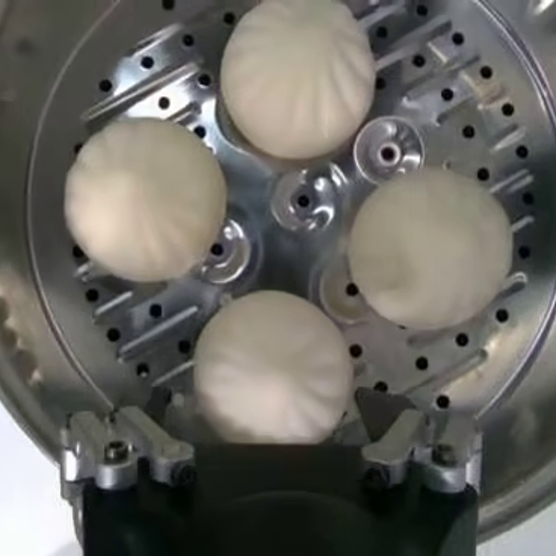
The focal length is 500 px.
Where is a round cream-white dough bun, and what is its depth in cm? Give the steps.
Position in the image: (272, 363)
Endpoints: (195, 367), (351, 367)
Size in pixels = 351 − 195 = 156 px
True size ≈ 7.5 cm
Distance = focal length × true size / size in pixels = 500 × 7.5 / 156 = 24.0 cm
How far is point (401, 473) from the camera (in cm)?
14.8
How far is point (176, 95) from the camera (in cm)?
26.3
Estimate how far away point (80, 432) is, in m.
0.160
